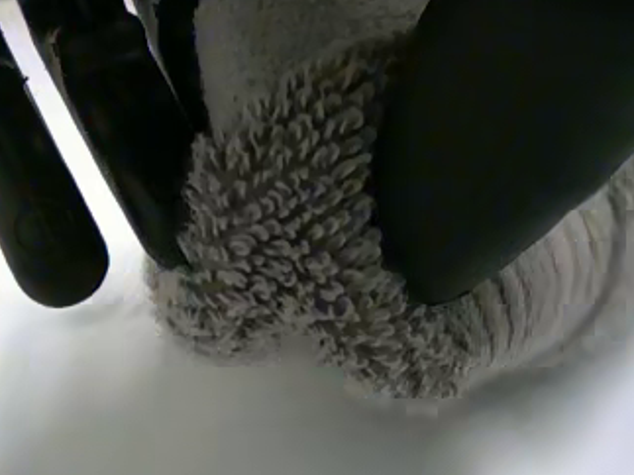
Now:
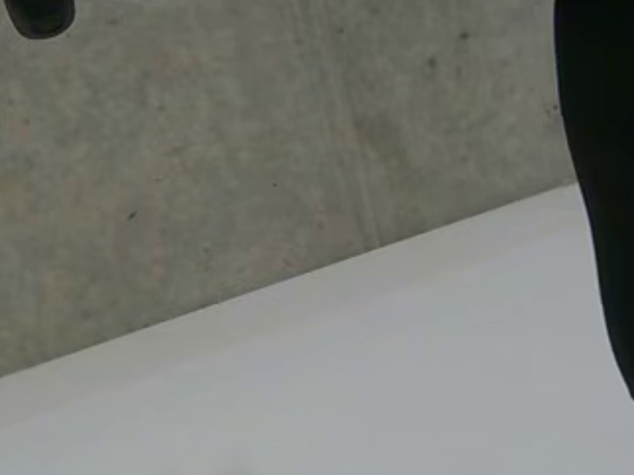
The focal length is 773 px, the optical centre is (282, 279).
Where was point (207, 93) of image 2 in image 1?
out of view
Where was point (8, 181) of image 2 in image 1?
out of view
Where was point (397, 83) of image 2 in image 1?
out of view
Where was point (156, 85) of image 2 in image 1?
out of view
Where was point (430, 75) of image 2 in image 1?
out of view
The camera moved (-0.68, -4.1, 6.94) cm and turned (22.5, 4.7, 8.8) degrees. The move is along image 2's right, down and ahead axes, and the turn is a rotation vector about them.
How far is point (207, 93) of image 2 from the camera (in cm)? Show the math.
Same point in image 1: out of view, so can't triangulate
Estimated depth: about 67.9 cm
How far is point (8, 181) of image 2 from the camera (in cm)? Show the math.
Same point in image 1: out of view, so can't triangulate
Estimated depth: about 65.4 cm
